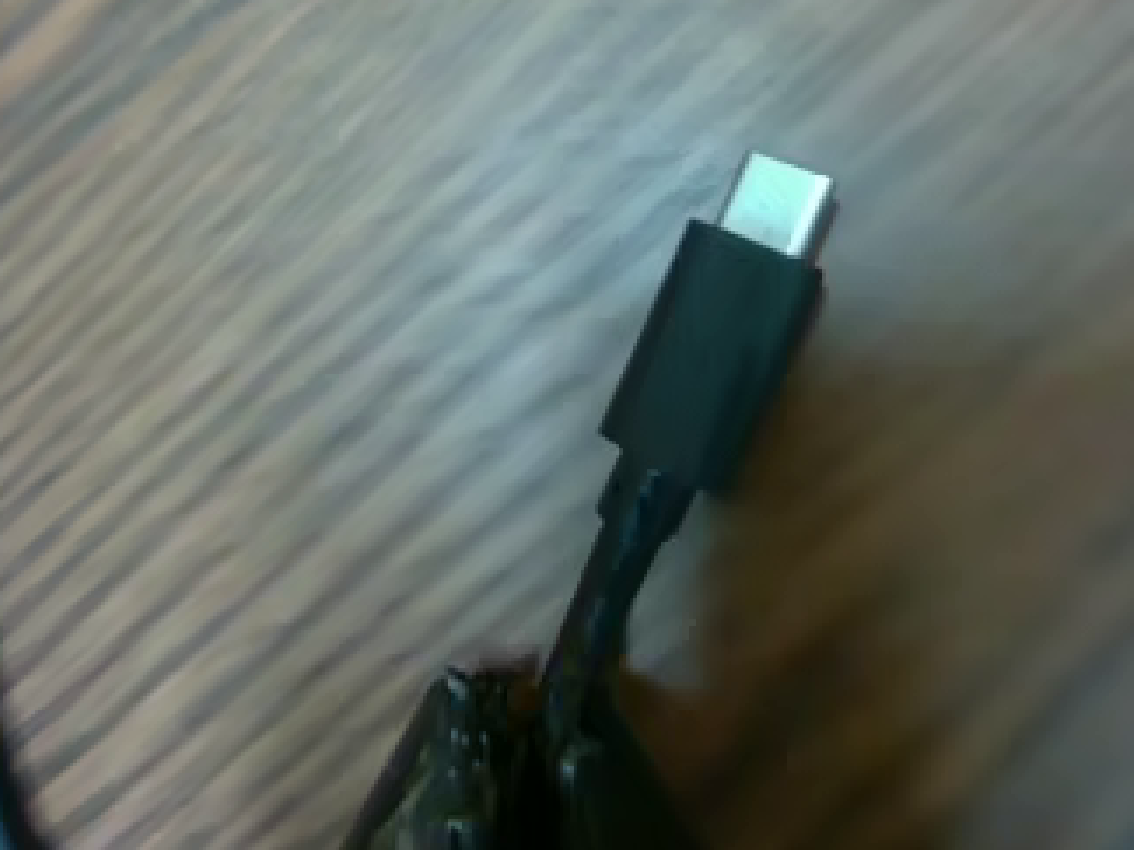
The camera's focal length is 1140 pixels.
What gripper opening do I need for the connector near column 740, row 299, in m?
0.012 metres

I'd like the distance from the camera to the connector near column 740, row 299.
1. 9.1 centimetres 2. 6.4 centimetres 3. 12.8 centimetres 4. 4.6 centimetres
1.

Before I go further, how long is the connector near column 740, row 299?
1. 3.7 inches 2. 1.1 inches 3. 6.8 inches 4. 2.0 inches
2.

